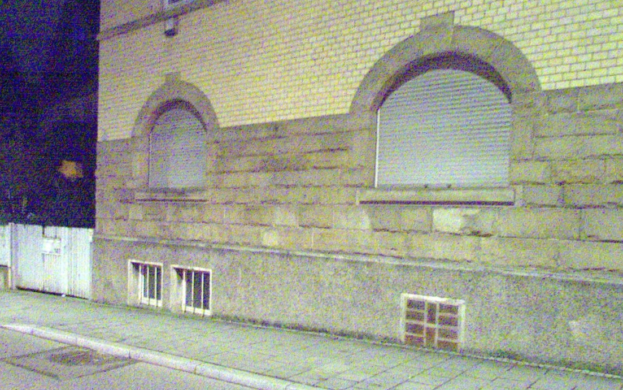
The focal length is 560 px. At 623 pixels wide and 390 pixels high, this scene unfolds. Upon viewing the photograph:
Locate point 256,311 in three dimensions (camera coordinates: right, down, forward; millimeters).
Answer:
(-795, 1626, 7994)

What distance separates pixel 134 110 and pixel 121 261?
267cm

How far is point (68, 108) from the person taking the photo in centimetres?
3692

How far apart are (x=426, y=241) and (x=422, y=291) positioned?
0.56 meters

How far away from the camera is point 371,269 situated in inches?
273

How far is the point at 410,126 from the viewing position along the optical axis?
23.1 feet

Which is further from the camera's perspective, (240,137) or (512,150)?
(240,137)

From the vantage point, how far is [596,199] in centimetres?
562

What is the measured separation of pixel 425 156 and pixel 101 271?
659 cm

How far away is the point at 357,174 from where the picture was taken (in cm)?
714

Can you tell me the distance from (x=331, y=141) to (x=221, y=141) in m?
2.04

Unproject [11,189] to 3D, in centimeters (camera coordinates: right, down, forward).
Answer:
(-843, -18, 1513)

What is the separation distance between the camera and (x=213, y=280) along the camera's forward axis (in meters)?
8.54

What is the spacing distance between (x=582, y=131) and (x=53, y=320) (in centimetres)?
768

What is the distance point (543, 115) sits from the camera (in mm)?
5930

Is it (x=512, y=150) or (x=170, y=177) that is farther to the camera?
(x=170, y=177)

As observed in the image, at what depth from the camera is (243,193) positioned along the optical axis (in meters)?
8.30

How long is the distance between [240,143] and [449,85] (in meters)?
3.12

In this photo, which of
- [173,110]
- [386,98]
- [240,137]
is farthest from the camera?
[173,110]

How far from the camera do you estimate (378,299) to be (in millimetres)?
6883

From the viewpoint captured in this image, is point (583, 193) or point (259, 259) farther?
point (259, 259)

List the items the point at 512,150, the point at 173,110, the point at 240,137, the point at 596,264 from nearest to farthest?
1. the point at 596,264
2. the point at 512,150
3. the point at 240,137
4. the point at 173,110

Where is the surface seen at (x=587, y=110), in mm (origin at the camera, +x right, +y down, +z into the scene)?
(2618, -774, 5709)
